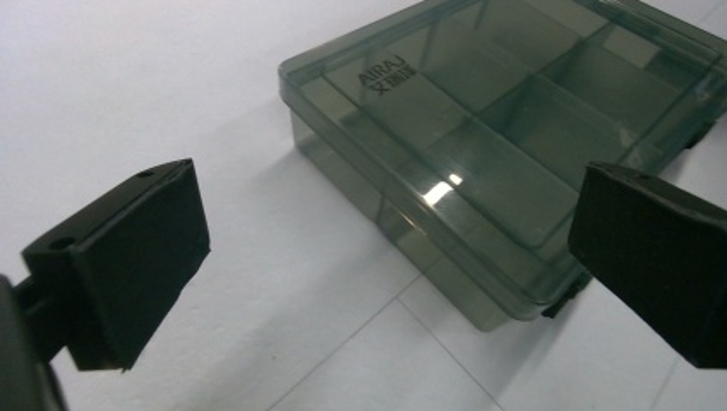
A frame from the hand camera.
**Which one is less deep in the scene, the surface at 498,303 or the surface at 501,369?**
surface at 498,303

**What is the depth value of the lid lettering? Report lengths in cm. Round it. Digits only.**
17

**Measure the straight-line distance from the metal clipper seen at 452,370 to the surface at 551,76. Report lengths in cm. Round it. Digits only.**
can't see any metal clipper

